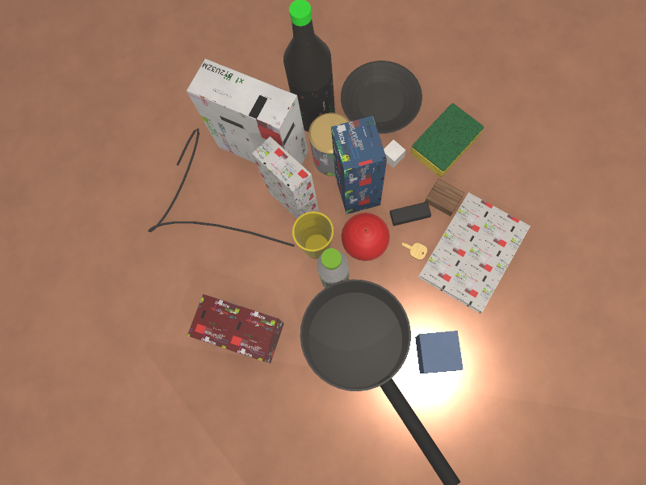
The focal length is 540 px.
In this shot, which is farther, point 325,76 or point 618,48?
point 618,48

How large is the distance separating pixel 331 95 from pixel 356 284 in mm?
329

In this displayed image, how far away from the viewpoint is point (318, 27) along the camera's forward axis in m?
1.080

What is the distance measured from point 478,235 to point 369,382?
1.027 feet

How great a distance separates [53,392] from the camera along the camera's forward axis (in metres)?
0.926

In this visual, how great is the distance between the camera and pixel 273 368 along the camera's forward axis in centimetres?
91.5

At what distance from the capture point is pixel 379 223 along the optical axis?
0.898 m

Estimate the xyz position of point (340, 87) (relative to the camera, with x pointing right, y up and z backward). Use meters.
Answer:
(0.034, 0.299, -1.043)

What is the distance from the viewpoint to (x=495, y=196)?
970 mm

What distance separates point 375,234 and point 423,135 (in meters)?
0.217

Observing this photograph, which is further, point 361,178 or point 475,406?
point 475,406

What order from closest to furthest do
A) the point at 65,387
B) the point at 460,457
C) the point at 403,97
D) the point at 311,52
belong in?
1. the point at 311,52
2. the point at 460,457
3. the point at 65,387
4. the point at 403,97

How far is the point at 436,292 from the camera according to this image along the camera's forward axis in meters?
0.932

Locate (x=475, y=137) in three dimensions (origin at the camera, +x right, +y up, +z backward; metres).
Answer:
(0.274, 0.188, -0.971)

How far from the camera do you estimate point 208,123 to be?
921mm

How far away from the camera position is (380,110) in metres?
1.022

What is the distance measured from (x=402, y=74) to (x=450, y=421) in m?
0.628
